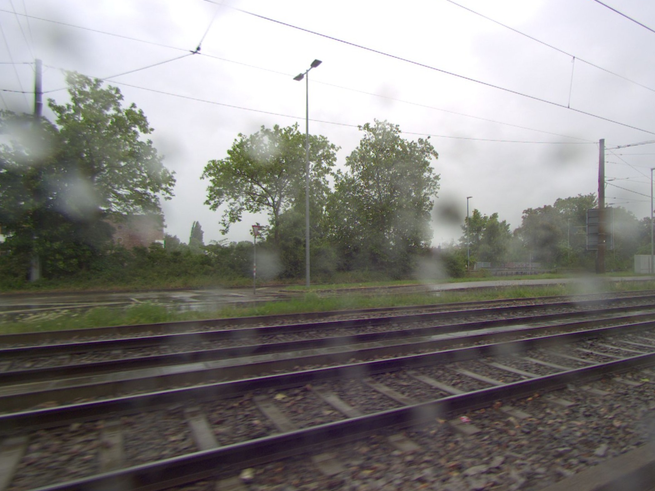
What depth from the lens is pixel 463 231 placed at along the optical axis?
5061cm

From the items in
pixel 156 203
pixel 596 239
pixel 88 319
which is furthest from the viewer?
pixel 596 239

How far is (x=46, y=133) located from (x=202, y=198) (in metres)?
9.57

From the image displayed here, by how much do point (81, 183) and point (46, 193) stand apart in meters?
1.91

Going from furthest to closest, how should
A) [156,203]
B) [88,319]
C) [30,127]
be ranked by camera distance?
[156,203], [30,127], [88,319]

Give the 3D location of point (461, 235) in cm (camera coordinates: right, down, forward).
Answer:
(1688, -118, 5069)

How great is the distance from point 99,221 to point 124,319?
21063 mm

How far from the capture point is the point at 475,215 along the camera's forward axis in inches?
1989

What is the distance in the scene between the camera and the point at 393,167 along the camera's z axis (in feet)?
138

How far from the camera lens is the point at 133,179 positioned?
2491 centimetres

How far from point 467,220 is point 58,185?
43146mm

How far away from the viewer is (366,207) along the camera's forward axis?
40613 mm

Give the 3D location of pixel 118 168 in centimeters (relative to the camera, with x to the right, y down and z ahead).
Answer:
(-1329, -476, 2726)

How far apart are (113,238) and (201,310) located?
20.4m

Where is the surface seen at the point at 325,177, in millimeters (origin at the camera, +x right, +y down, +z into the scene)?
(-122, -4759, 29787)

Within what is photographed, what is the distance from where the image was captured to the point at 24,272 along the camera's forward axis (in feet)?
78.0

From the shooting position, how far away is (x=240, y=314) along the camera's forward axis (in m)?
8.86

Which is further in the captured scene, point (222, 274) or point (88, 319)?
point (222, 274)

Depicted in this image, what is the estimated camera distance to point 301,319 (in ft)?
29.9

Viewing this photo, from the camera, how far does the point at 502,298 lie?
1234cm

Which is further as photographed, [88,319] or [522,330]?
[88,319]

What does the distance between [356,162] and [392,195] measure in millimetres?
4419

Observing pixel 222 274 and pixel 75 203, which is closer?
pixel 75 203
